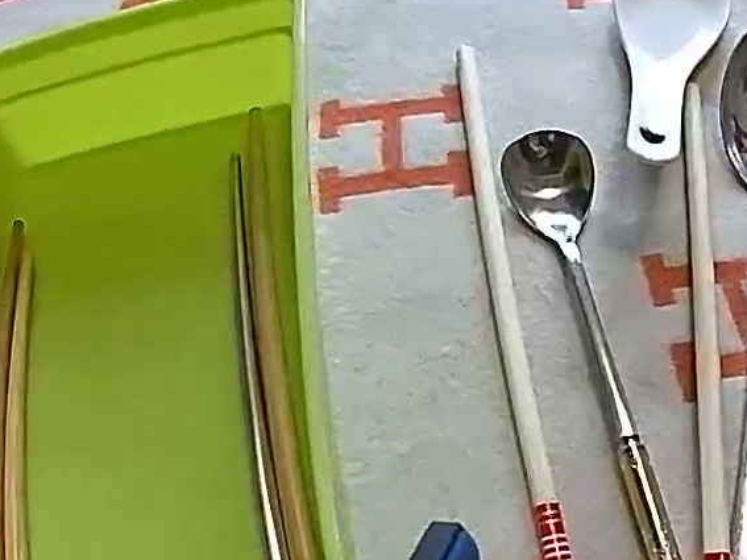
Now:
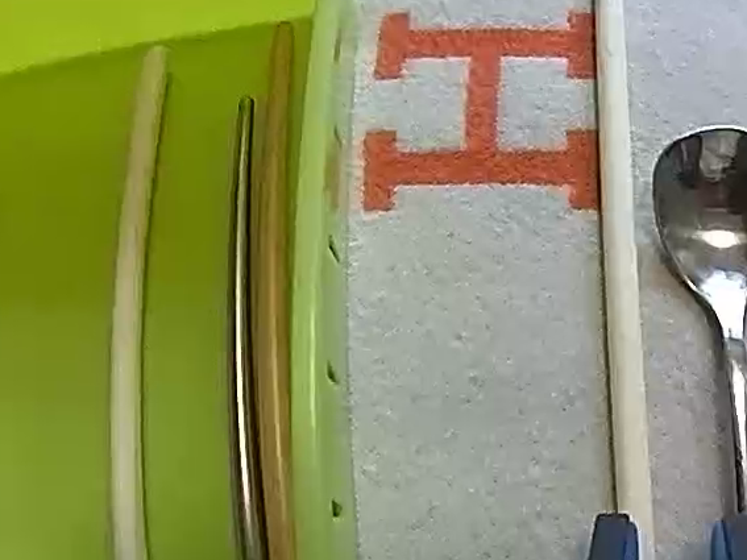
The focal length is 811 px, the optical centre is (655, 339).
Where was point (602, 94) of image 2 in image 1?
[469, 128]
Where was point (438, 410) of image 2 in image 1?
[379, 320]
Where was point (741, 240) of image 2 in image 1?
[561, 191]
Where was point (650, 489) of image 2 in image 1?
[523, 350]
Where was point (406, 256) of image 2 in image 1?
[351, 235]
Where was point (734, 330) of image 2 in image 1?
[572, 254]
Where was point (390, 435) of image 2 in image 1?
[349, 339]
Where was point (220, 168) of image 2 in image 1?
[223, 198]
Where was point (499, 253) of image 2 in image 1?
[411, 226]
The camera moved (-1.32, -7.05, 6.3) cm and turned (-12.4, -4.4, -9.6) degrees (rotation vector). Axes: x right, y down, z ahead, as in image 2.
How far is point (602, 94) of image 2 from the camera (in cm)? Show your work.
Match in image 1: (469, 128)
Lens distortion: too large to triangulate
Estimated depth ≈ 15.1 cm
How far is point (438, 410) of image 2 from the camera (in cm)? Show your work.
Match in image 1: (379, 320)
Lens distortion: too large to triangulate
Estimated depth ≈ 13.5 cm
